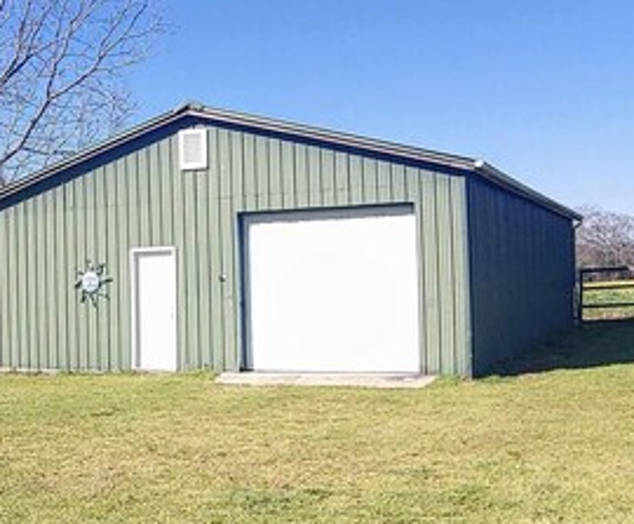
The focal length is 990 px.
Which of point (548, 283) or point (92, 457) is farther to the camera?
point (548, 283)

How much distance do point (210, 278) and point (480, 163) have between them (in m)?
4.19

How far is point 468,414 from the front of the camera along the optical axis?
10484mm

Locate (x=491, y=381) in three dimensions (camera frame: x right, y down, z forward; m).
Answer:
(2.16, 1.48, 13.23)

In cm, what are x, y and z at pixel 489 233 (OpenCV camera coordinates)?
(251, -45, 1521)

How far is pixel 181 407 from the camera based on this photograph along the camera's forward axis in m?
11.2

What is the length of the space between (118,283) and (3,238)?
250 centimetres

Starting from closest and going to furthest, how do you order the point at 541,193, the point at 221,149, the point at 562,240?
the point at 221,149, the point at 541,193, the point at 562,240

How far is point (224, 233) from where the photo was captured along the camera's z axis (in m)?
14.5

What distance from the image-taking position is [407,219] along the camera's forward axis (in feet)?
45.2

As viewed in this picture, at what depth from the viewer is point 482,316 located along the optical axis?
46.8 ft

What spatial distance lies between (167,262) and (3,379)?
3.13m

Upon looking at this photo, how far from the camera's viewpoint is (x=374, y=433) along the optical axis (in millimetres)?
9327

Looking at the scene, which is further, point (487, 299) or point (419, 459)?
point (487, 299)

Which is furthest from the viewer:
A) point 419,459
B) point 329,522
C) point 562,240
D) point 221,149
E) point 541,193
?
point 562,240

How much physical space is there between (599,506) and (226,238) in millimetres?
8814

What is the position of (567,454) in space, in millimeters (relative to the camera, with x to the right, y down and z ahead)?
(1868, 1440, 8128)

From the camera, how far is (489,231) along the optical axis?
1522cm

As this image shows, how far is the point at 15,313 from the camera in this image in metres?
16.2

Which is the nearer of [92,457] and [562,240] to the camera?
[92,457]

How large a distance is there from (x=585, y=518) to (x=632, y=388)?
6.25 m

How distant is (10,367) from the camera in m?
16.2

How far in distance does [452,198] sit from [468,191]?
28 cm
